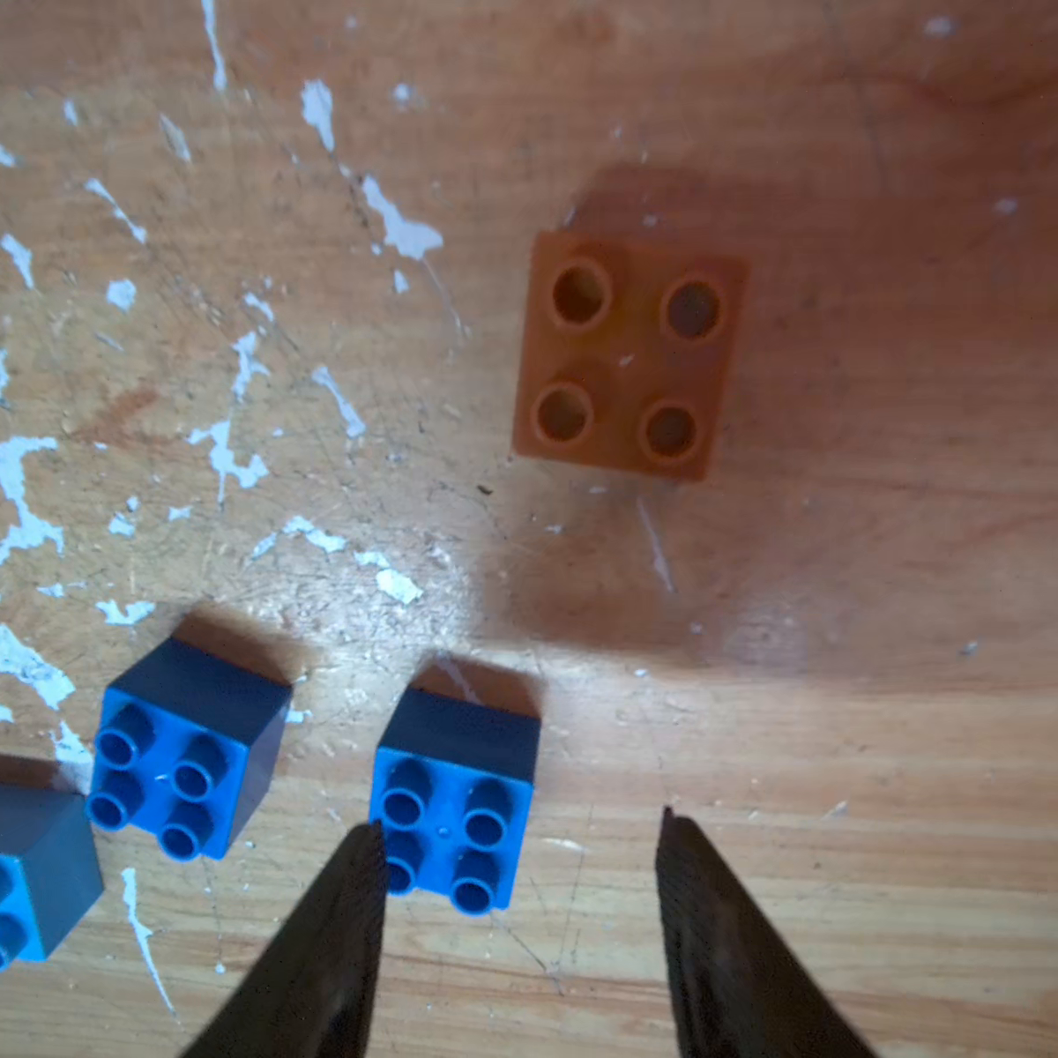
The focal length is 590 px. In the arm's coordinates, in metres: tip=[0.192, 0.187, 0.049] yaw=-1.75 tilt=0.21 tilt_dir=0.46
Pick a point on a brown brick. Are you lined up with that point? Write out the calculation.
Brown brick: at (627, 353)
Where the gripper would land: (545, 727)
Gap right in the picture ≈ 0.012 m
Gap up in the picture ≈ 0.072 m
Picture right, in the arm's axes = (cos(yaw), sin(yaw)) = (cos(-1.75), sin(-1.75)) = (-0.178, -0.984)
Picture up, in the arm's axes = (-sin(yaw), cos(yaw)) = (0.984, -0.178)
Move = gap right * picture right + gap up * picture up = 0.012 * (-0.178, -0.984) + 0.072 * (0.984, -0.178) = (0.069, -0.025) m
Target = tip + move = (0.192, 0.187) + (0.069, -0.025) = (0.261, 0.162) m
Distance to move = sqrt(0.069^2 + (-0.025)^2) = 0.073 m
Lined up (within 0.02 m)? 0.073 >= 0.02, so no
